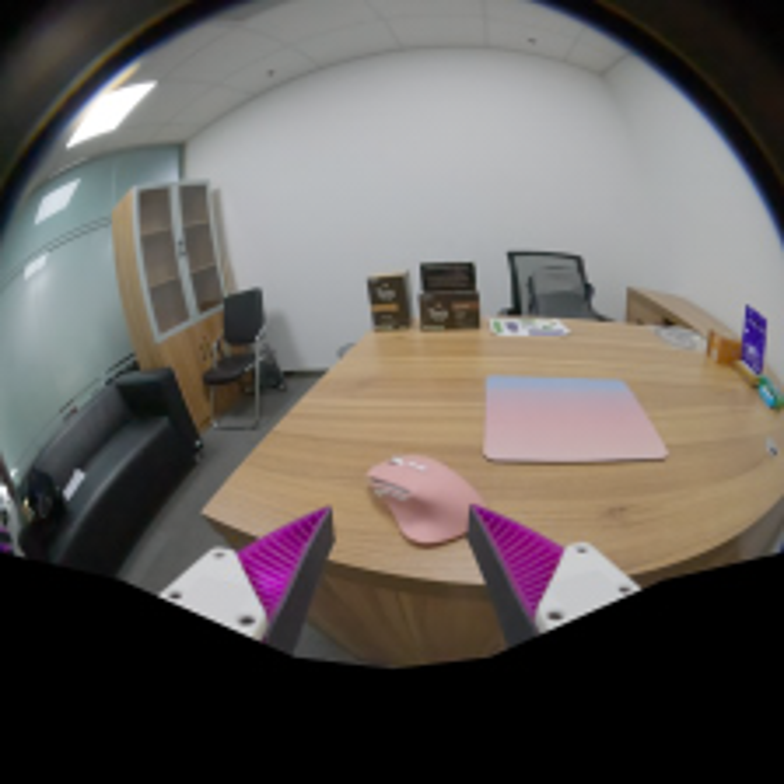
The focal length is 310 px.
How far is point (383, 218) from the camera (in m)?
1.75
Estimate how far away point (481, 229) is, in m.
1.65
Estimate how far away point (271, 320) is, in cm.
227.6
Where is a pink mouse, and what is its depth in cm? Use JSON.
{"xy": [428, 502], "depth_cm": 25.3}
